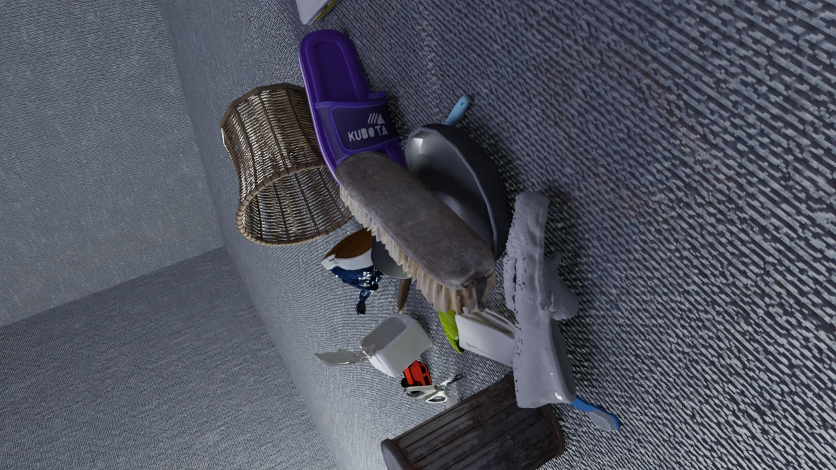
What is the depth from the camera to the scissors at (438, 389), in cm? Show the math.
Edges: (403, 392), (464, 377)
True size across the view ≈ 10.6 cm
Size in pixels = √((464 - 403)² + (392 - 377)²) = 63 px
Focal length ≈ 600 px
Distance = focal length · true size / size in pixels = 600 · 10.6 / 63 = 101.0 cm
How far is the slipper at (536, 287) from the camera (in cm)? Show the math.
Edges: (529, 191), (553, 403)
True size across the view ≈ 21.8 cm
Size in pixels = √((553 - 529)² + (403 - 191)²) = 213 px
Distance = focal length · true size / size in pixels = 600 · 21.8 / 213 = 61.4 cm
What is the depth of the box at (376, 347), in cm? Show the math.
Edges: (327, 365), (416, 320)
True size across the view ≈ 17.1 cm
Size in pixels = √((416 - 327)² + (365 - 320)²) = 100 px
Distance = focal length · true size / size in pixels = 600 · 17.1 / 100 = 102.6 cm
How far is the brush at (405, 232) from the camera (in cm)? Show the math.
Edges: (342, 159), (486, 303)
True size across the view ≈ 23.4 cm
Size in pixels = √((486 - 342)² + (303 - 159)²) = 204 px
Distance = focal length · true size / size in pixels = 600 · 23.4 / 204 = 68.8 cm
